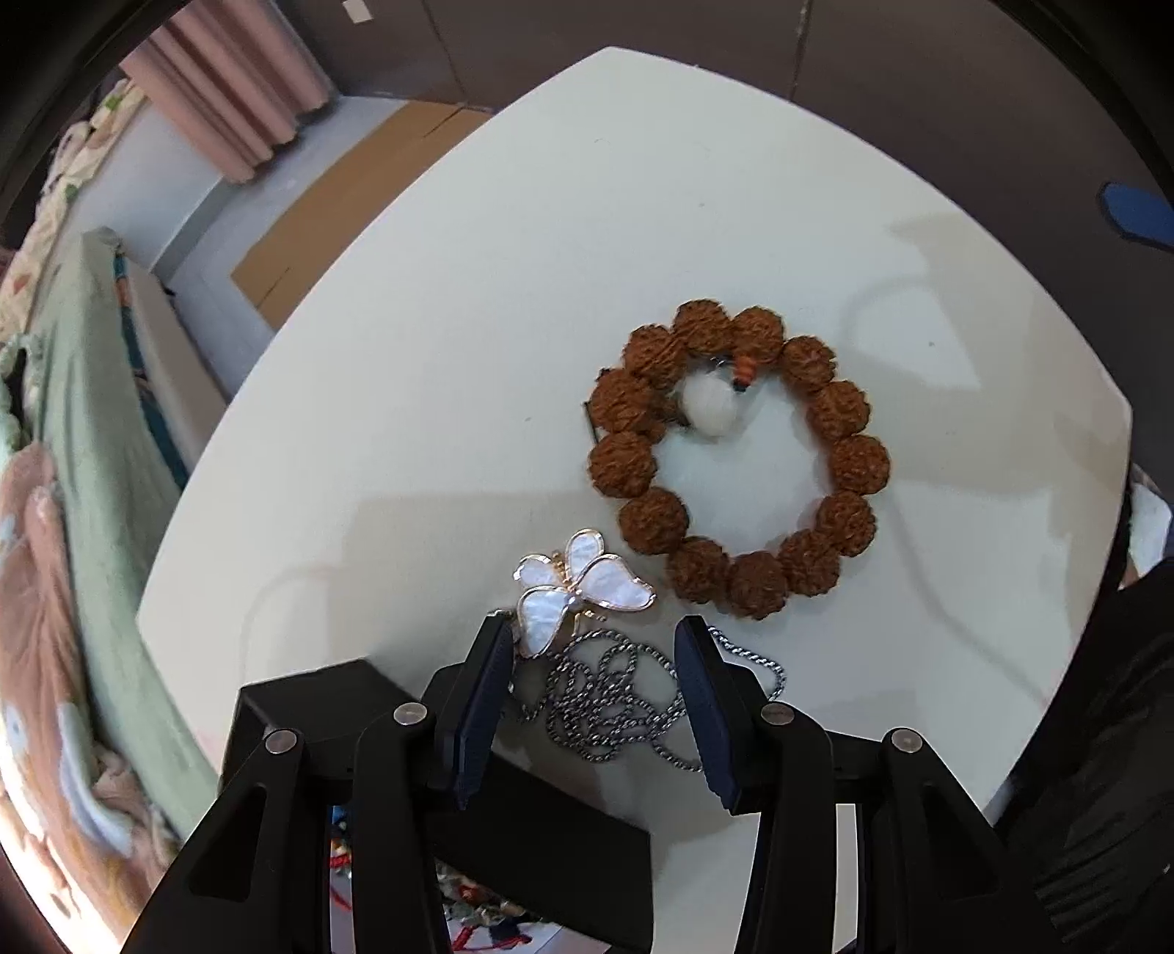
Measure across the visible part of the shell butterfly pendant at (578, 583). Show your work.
Physical span: about 3.5 cm
Edges: (516, 611), (625, 564)
Span in the image = sqrt((625 - 516)^2 + (611 - 564)^2) = 119 px
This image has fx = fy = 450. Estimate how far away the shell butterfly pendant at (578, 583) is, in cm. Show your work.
Depth = focal length * physical span / span in the image = 450 * 3.5 / 119 = 13.2 cm
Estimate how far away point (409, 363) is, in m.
0.149
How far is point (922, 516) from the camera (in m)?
0.121
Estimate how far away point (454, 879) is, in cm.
9.9
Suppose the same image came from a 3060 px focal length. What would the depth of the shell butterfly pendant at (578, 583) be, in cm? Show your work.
Depth = focal length * physical span / span in the image = 3060 * 3.5 / 119 = 90.0 cm
